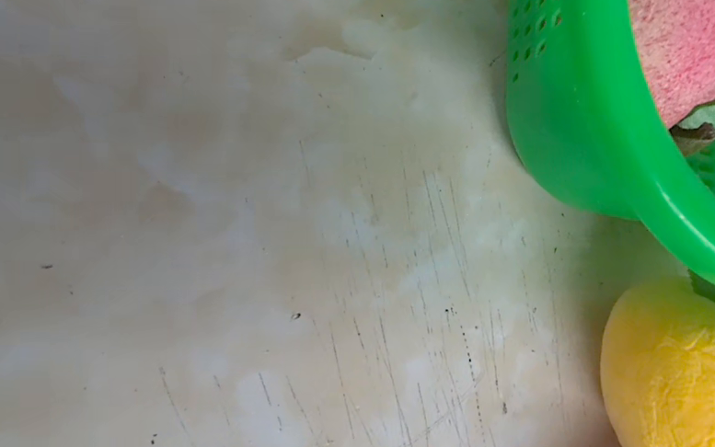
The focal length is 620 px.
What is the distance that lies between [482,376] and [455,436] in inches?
0.79

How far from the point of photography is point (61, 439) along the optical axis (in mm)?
170

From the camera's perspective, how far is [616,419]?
186 mm

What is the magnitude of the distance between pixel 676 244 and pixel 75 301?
14.6 cm

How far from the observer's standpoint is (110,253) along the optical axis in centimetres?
17.7

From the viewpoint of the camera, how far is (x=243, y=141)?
0.623ft

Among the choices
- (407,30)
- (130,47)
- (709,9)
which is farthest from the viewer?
(407,30)

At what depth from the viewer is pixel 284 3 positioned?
0.198 m

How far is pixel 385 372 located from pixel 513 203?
0.232 ft

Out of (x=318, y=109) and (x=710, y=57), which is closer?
(x=710, y=57)

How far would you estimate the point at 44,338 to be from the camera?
0.563 ft

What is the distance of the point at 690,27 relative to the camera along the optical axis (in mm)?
154

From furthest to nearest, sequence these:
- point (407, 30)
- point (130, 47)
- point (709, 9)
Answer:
point (407, 30)
point (130, 47)
point (709, 9)

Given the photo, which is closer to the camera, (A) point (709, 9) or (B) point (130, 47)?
(A) point (709, 9)

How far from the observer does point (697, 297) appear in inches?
6.87

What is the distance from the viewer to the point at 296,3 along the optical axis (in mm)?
199

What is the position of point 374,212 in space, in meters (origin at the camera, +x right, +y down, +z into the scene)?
(0.008, -0.004, 0.198)

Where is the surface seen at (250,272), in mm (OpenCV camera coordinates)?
(-28, 13, 186)

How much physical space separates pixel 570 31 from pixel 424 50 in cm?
9.1

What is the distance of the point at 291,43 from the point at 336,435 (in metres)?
0.111

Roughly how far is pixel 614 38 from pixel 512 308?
11.0 centimetres

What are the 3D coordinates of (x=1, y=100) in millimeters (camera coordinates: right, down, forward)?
(-83, -28, 175)

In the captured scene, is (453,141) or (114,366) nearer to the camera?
(114,366)
